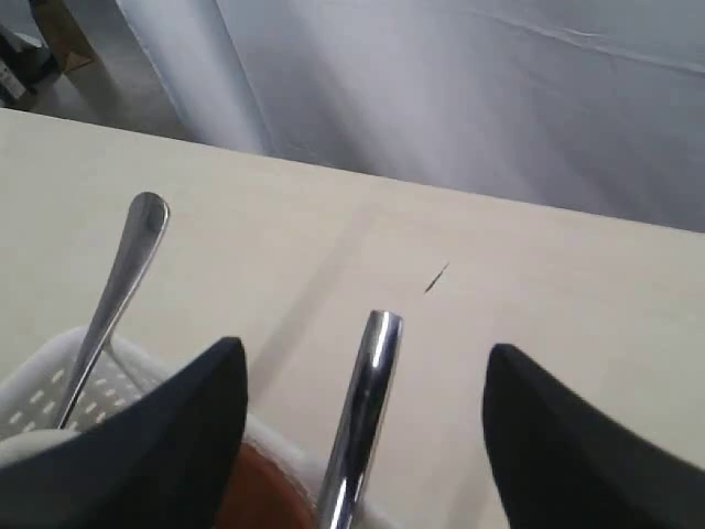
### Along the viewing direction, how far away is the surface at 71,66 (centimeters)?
249.0 cm, roughly.

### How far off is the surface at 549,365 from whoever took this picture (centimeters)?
Looks like 25.8 cm.

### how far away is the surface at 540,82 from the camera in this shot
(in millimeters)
Roughly 602 mm.

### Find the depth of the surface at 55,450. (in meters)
Its depth is about 0.071 m.

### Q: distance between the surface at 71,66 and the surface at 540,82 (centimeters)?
They're about 248.1 cm apart.

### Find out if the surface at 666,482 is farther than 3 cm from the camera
Yes.

